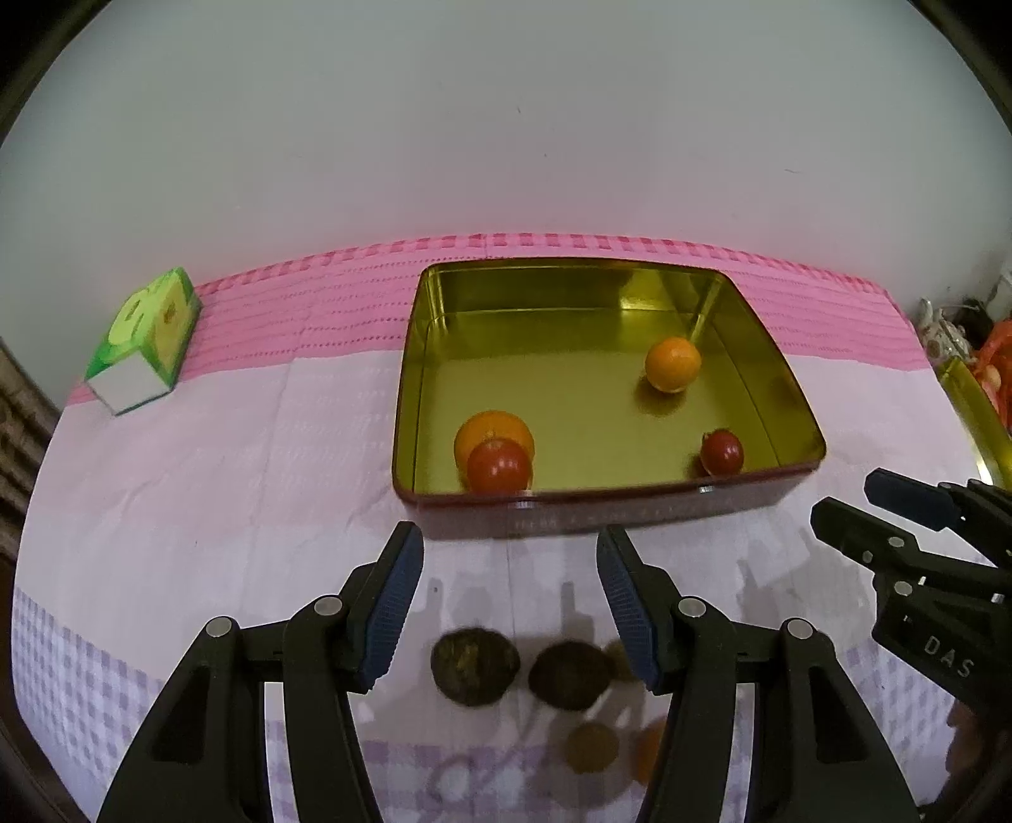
Quick one: the dark red round tomato seen at column 497, row 464 or the orange seen at column 672, row 364, which is farther out from the camera? -> the orange
The dark red round tomato seen at column 497, row 464 — how wide is it in reality? -> 2.8 cm
